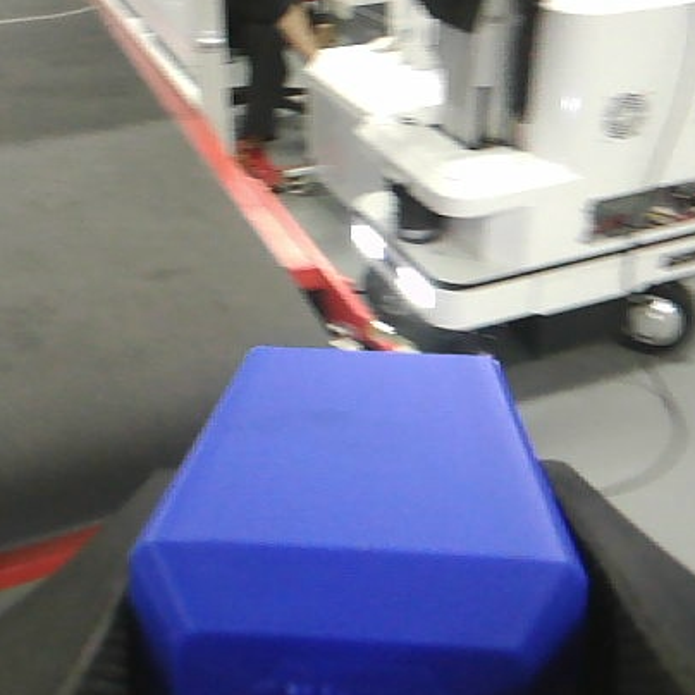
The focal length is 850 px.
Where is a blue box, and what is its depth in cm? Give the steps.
Position in the image: (358, 571)
Edges: (135, 552), (573, 552)
Size in pixels = 573 - 135 = 438 px
Physical size ≈ 4.4 cm
Depth = focal length * physical size / size in pixels = 850 * 4.4 / 438 = 8.5 cm
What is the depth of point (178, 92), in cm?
120.4
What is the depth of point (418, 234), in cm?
181.6
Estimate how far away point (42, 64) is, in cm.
132.7
